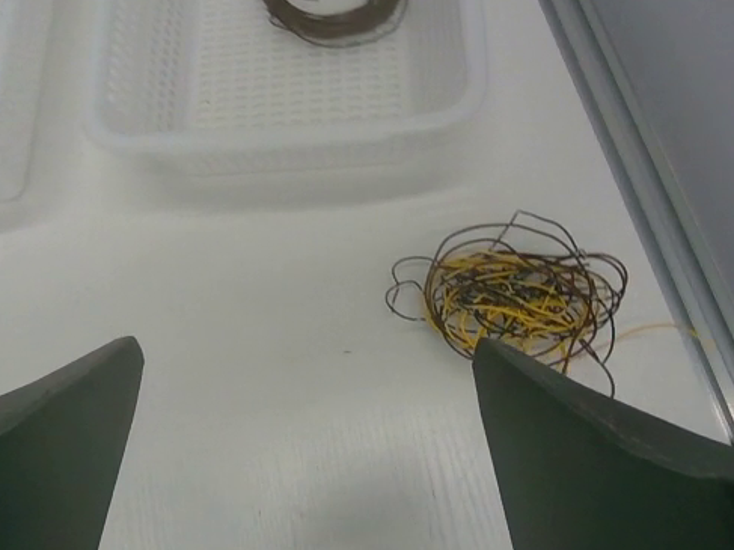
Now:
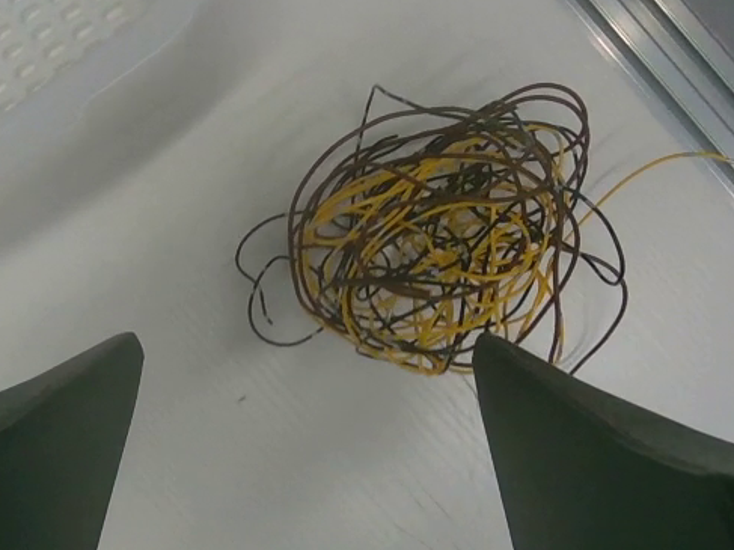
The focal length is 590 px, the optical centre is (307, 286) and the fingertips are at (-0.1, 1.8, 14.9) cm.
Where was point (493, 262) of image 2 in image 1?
[538, 319]
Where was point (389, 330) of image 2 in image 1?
[462, 334]
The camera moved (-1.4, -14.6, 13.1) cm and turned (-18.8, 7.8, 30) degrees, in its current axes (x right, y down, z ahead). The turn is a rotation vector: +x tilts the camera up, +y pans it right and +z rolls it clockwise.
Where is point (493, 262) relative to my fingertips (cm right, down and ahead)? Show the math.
In image 1: (538, 319)
Lens distortion: small
Corrected for the turn = (538, 319) rotated by (18.8, -7.8, -30) degrees = (399, 28)
Parallax in y = 28 − 262 = -234 px
Pixels from centre = 28 − 286 = -258 px
Depth = (focal length × move down − pixels from centre × move ahead) ÷ parallax = (590 × (-14.6) − (-258) × 13.1) ÷ (-234) = (-8614 − (-3379.8)) ÷ (-234) = -5234.2 ÷ (-234) = 22.4 cm
Right of the camera = (x − centre x) × depth ÷ focal length = (493 − 307) × 22.4 ÷ 590 = 7.1 cm
Down from the camera = (y − centre y) × depth ÷ focal length = (262 − 286) × 22.4 ÷ 590 = -0.9 cm
From the fingertips = (right, down, depth) − fingertips = (7.1, -0.9, 22.4) − (-0.1, 1.8, 14.9) = (7.2, -2.7, 7.5) cm
Between the fingers? no
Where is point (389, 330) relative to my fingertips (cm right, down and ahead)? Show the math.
In image 1: (462, 334)
Lens distortion: small
Corrected for the turn = (462, 334) rotated by (18.8, -7.8, -30) degrees = (339, 81)
Parallax in y = 81 − 330 = -249 px
Pixels from centre = 81 − 286 = -205 px
Depth = (focal length × move down − pixels from centre × move ahead) ÷ parallax = (590 × (-14.6) − (-205) × 13.1) ÷ (-249) = (-8614 − (-2685.5)) ÷ (-249) = -5928.5 ÷ (-249) = 23.8 cm
Right of the camera = (x − centre x) × depth ÷ focal length = (389 − 307) × 23.8 ÷ 590 = 3.3 cm
Down from the camera = (y − centre y) × depth ÷ focal length = (330 − 286) × 23.8 ÷ 590 = 1.8 cm
From the fingertips = (right, down, depth) − fingertips = (3.3, 1.8, 23.8) − (-0.1, 1.8, 14.9) = (3.4, 0.0, 8.9) cm
Between the fingers? no
